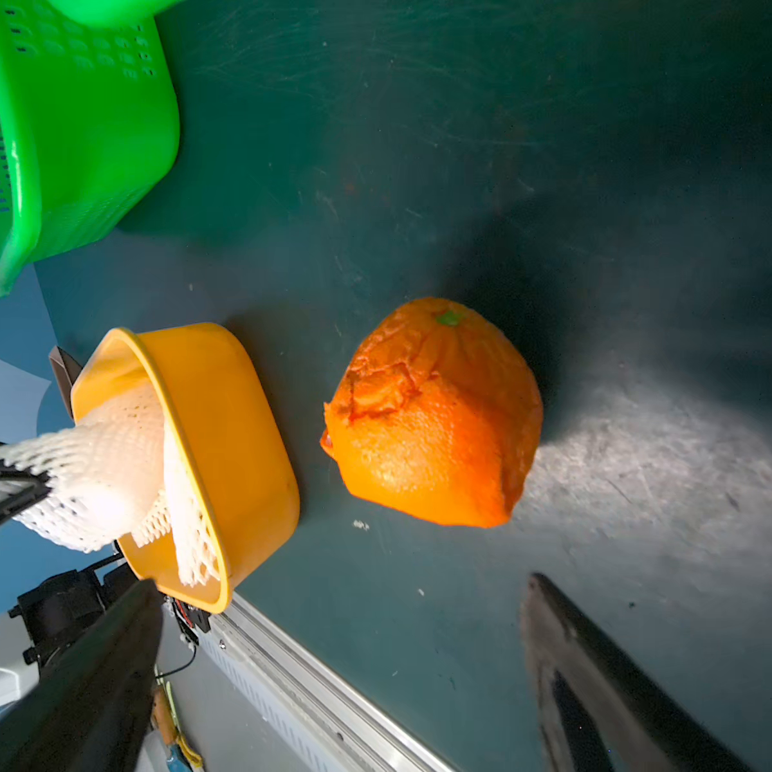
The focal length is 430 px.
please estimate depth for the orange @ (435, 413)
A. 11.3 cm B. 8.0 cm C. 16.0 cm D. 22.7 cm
A

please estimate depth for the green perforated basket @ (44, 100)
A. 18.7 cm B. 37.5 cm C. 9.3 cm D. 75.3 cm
A

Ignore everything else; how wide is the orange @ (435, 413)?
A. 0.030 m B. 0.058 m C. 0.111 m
B

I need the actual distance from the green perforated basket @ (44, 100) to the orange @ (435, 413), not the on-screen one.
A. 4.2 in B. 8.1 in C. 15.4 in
B

